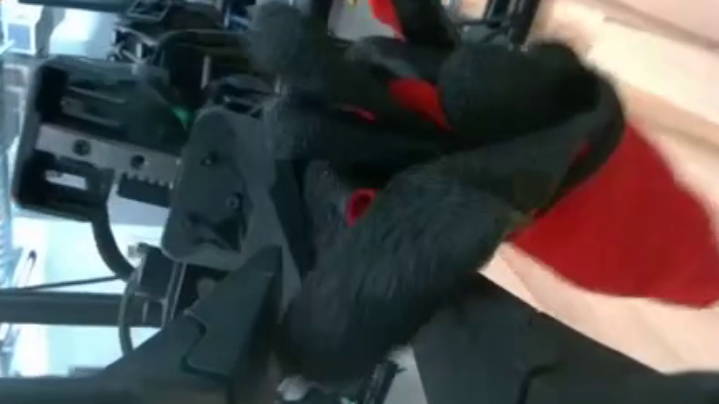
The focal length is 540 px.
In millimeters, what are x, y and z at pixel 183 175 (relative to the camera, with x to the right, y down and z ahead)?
(-61, -9, 180)

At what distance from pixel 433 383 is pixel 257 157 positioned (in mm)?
98

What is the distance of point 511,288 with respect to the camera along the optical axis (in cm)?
62.8

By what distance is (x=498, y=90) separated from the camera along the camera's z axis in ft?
0.344

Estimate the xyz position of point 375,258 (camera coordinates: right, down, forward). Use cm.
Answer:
(0.2, 0.9, 8.6)

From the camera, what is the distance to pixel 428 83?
113 mm

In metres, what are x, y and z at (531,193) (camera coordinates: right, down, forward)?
(0.028, -0.002, 0.094)

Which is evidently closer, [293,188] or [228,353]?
[228,353]

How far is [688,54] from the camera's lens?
17.51 inches

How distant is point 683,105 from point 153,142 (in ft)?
1.377

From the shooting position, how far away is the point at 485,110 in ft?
0.347

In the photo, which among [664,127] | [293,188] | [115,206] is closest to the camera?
[293,188]

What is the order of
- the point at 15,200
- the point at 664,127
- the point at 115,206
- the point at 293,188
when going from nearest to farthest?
the point at 293,188 → the point at 15,200 → the point at 115,206 → the point at 664,127

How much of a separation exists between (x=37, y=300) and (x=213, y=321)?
696 millimetres

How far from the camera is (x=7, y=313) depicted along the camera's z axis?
2.069ft

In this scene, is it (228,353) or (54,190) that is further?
(54,190)

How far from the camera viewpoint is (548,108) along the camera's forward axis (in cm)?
10.8

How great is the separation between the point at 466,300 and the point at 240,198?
115 millimetres

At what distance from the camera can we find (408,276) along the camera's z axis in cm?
8.4

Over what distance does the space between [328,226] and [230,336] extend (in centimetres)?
8.3

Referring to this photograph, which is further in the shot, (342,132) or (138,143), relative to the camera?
(138,143)

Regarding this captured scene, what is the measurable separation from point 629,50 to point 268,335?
1.675ft

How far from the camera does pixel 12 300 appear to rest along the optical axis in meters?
0.627
